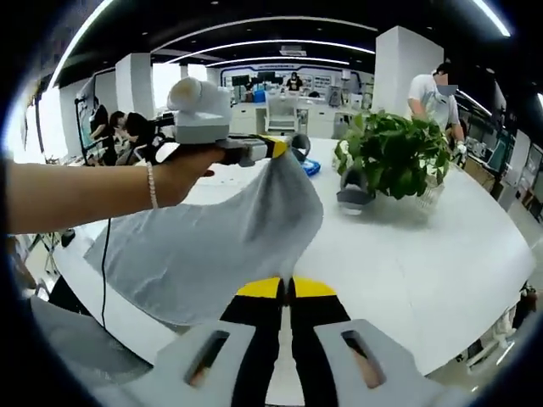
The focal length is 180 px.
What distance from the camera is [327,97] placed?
2989 mm

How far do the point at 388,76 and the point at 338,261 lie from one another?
3540 millimetres

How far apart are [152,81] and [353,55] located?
633.6 cm

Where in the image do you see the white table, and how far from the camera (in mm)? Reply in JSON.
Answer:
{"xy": [407, 263], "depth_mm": 329}

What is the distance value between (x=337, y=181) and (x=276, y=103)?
237.8 centimetres

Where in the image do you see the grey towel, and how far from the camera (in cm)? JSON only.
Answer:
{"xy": [212, 242], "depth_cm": 38.3}

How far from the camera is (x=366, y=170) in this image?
473 millimetres

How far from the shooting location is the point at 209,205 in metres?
0.492

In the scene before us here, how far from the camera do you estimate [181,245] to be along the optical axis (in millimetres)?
372

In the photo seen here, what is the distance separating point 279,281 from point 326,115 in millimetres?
2772

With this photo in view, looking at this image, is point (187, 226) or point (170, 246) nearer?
point (170, 246)

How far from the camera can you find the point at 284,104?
2.513 m

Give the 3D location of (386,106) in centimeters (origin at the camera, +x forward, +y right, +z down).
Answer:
(250.8, 190.6, -166.4)

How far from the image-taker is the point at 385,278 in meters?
0.307

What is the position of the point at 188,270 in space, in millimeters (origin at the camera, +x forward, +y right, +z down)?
(320, -192, 149)

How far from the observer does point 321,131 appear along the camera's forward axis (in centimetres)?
256.8

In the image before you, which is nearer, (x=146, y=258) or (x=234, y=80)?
(x=146, y=258)

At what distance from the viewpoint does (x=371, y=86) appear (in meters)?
4.794

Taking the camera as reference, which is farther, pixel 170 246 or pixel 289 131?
pixel 289 131

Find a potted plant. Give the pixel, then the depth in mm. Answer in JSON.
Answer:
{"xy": [394, 153], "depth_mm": 384}
